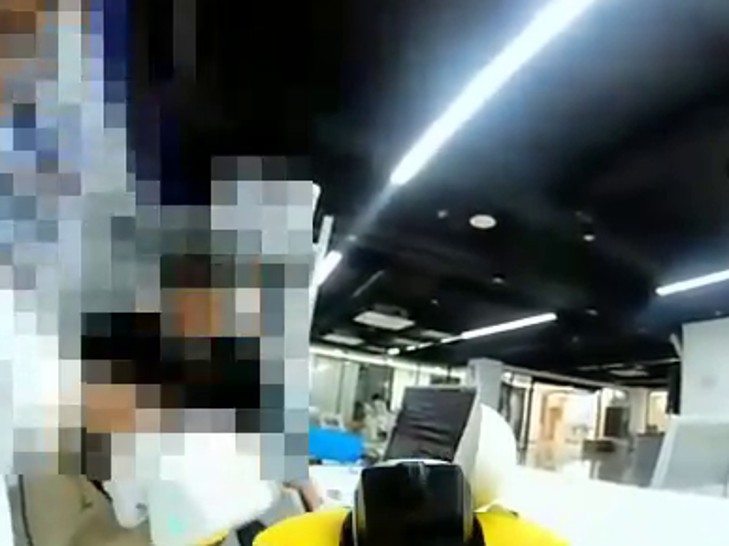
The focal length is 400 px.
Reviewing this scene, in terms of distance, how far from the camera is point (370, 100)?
96.85 inches

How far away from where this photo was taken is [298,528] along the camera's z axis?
0.086 metres

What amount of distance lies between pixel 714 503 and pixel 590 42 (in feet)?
6.695

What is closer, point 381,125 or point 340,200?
point 381,125

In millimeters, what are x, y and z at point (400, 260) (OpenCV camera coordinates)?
(386, -133, 4326)

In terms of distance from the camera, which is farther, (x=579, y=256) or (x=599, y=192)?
(x=579, y=256)

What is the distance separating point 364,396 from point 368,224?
271.6 centimetres

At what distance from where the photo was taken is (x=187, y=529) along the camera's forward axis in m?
0.152

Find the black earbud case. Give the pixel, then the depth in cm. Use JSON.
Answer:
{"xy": [413, 539], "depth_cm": 8.4}

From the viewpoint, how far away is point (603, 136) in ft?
6.883

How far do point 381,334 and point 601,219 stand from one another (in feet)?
11.804

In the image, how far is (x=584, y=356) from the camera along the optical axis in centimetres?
516.9

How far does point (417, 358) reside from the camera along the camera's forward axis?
566.9cm

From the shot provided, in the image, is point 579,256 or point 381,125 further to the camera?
point 579,256

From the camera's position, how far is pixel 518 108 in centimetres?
216.7

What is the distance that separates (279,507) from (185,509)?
0.063 m

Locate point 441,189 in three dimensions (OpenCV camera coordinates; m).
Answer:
(0.615, -0.696, 3.174)

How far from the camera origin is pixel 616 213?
8.964 ft
